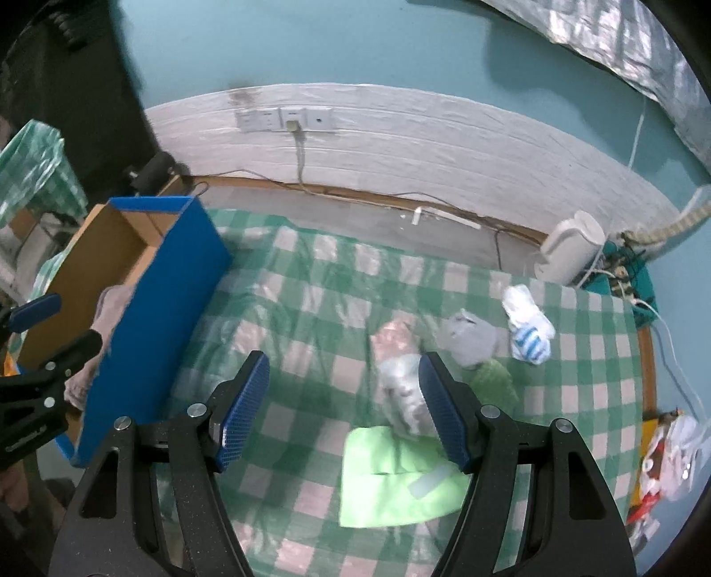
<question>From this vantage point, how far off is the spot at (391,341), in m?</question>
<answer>Roughly 0.263 m</answer>
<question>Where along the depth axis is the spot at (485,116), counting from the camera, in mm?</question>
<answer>Roughly 540 mm</answer>
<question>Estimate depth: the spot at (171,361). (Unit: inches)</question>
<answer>Roughly 10.0 in</answer>
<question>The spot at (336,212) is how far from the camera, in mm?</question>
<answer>Roughly 899 mm</answer>
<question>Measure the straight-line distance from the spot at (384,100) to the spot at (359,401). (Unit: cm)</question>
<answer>Roughly 70.4 cm</answer>
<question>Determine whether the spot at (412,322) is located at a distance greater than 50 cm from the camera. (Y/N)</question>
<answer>N</answer>
